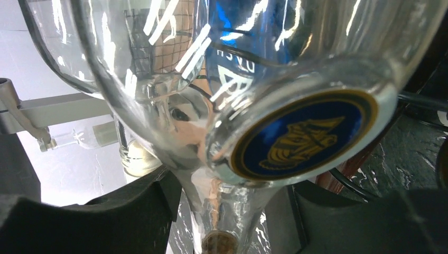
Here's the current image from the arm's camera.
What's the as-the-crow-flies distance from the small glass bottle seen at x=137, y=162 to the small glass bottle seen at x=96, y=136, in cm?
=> approx. 54.2 cm
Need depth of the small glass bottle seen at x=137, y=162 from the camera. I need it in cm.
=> approx. 16.8 cm
